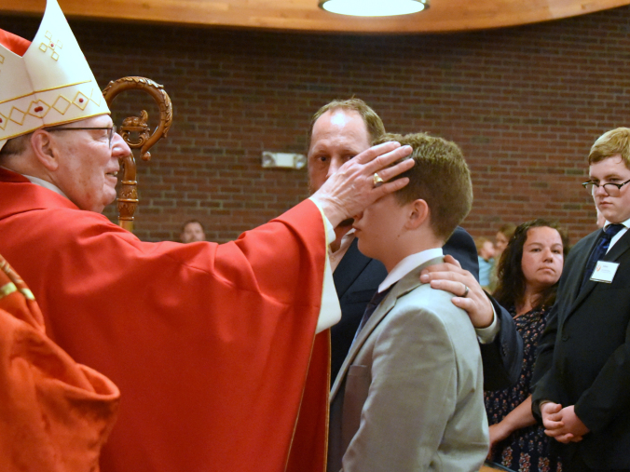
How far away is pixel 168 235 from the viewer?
293 inches

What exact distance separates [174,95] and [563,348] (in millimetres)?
5299

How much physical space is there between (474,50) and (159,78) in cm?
323

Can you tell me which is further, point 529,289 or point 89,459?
point 529,289

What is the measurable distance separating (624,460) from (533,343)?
0.73 metres

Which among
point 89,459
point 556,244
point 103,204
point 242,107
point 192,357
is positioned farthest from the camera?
point 242,107

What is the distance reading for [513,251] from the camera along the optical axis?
370cm

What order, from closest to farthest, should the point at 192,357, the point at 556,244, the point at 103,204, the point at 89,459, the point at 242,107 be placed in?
1. the point at 89,459
2. the point at 192,357
3. the point at 103,204
4. the point at 556,244
5. the point at 242,107

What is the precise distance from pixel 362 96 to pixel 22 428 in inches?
278

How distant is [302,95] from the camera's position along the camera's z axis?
7796mm

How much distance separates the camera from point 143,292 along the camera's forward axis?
5.01 feet

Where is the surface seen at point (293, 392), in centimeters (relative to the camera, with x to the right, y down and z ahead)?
(-4, 31, 155)

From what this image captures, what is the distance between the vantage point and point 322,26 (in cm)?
712

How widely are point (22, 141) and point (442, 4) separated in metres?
6.18

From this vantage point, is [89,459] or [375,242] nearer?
[89,459]

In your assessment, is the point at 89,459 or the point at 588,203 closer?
the point at 89,459

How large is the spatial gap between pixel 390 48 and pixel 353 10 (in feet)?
8.13

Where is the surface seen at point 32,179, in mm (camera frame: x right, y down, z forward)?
(-641, -129, 1771)

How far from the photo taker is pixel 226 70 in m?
7.63

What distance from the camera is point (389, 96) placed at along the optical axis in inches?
316

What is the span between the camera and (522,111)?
8358 mm

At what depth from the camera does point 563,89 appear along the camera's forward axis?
8.44 meters

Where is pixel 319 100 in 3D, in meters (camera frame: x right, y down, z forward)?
(0.04, -1.34, 7.84)
